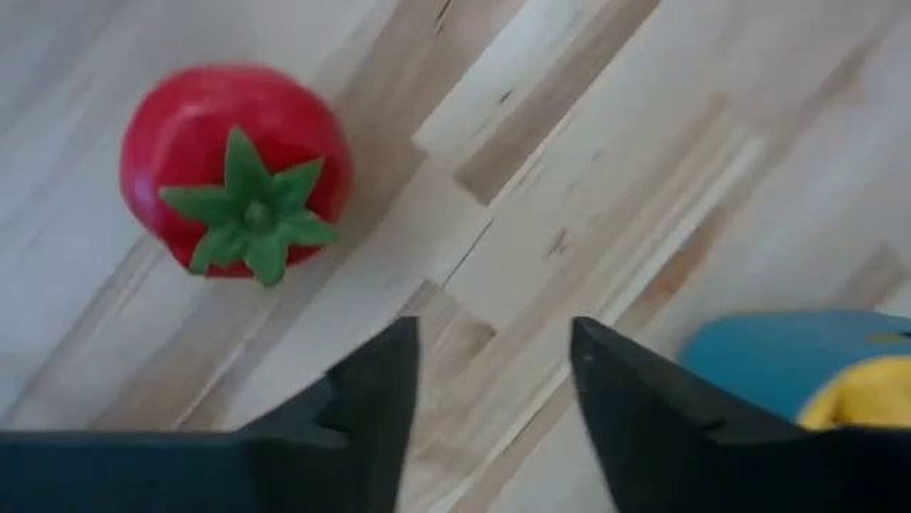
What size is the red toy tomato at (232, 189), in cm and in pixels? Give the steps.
True size ≈ 6.3 cm
Edges: (218, 275), (254, 66)
Size in the image = √((254 - 218)² + (275 - 66)²) = 212 px
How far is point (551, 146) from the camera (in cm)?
20.4
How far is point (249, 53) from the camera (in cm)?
17.5
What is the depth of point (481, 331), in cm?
21.6
